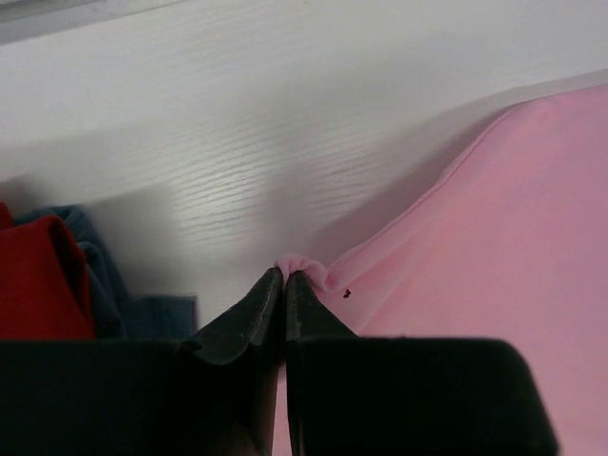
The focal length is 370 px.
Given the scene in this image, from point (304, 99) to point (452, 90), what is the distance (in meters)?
0.08

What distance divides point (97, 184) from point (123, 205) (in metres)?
0.02

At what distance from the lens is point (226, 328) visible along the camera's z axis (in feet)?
0.28

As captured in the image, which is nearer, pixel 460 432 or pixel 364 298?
pixel 460 432

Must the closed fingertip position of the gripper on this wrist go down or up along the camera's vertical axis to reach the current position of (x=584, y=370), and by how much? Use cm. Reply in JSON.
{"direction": "down", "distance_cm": 6.3}

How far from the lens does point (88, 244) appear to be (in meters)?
0.18

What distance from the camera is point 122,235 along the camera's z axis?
0.669 feet

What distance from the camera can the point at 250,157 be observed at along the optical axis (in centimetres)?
19.8

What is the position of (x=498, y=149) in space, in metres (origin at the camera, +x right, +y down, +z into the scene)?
(0.106, -0.045, 0.197)

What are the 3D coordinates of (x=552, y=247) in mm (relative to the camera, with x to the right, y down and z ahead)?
(140, 7, 204)

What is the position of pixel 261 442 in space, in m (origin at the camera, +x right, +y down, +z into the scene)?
(-0.008, 0.043, 0.076)

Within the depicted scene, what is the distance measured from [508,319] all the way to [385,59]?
16.0 centimetres

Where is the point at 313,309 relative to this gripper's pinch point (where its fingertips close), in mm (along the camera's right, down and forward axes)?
(9, 3, -49)

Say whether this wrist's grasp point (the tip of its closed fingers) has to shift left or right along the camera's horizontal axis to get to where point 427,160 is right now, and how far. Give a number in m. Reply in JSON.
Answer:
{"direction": "right", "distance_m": 0.074}

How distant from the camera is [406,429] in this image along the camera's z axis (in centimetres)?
3.0

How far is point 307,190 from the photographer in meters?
0.20

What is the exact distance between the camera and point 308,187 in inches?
7.94

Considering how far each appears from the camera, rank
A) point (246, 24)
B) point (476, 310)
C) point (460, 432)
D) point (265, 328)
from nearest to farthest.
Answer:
point (460, 432) < point (265, 328) < point (246, 24) < point (476, 310)

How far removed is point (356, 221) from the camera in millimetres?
205

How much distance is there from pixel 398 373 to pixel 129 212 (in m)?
0.20

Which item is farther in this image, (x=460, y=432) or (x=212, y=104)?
(x=212, y=104)

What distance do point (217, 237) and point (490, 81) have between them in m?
0.17

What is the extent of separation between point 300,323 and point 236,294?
0.420 ft

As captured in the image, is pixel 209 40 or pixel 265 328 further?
pixel 209 40

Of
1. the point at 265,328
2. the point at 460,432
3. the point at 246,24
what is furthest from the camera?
the point at 246,24

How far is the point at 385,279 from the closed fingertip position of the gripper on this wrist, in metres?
0.08

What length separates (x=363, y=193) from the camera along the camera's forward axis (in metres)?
0.20
